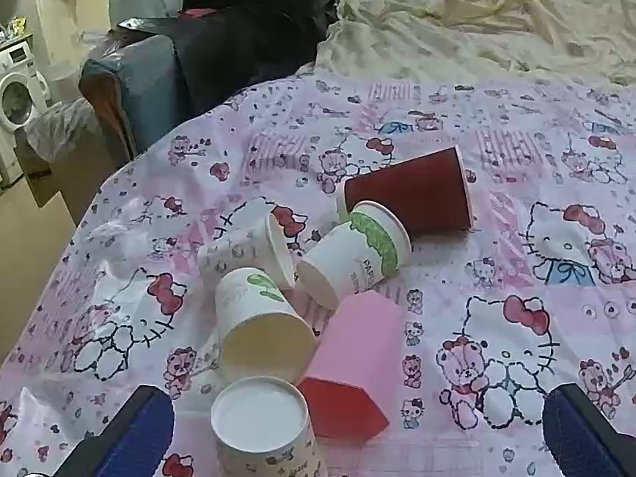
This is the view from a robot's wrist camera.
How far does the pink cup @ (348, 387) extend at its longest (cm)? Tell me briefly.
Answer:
around 10.9 centimeters
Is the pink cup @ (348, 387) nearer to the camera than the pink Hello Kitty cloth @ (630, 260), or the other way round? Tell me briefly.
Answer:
The pink cup, I think.
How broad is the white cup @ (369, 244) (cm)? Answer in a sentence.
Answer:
It measures about 5.9 centimeters.
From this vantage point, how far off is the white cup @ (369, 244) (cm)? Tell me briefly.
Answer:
Approximately 37.9 centimeters.
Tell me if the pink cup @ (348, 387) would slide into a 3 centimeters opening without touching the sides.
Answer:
No
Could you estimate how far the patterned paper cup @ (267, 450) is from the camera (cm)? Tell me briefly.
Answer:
Maybe 21.1 centimeters.
